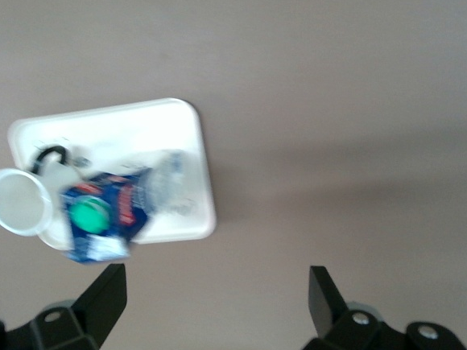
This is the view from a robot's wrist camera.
Query: If the cup were slid sideways to the farther side edge of the photo, which edge would it reach, left or right?
[A] left [B] right
Result: [B]
Query: Sweeping your eyes across from the left edge, would the tray at (100,137) be seen before or after the midpoint?
[A] before [B] after
Result: [A]
Query: Would rotating the camera to the right push the cup further from the centre of view?
[A] yes [B] no
Result: [A]
